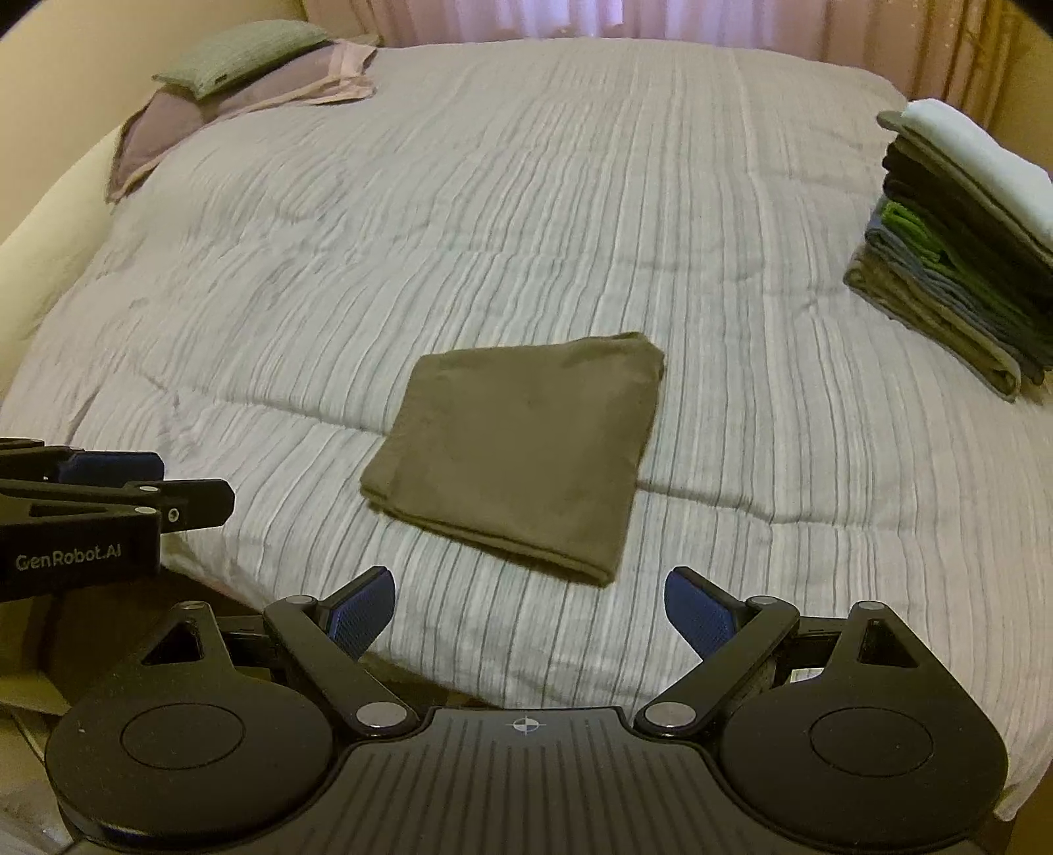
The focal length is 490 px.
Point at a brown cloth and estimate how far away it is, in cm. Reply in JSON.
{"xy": [513, 449], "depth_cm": 38.2}
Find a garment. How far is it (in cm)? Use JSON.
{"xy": [868, 274], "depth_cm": 45.0}
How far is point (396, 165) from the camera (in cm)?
65.9
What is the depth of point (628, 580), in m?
0.337
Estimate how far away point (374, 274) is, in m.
0.532
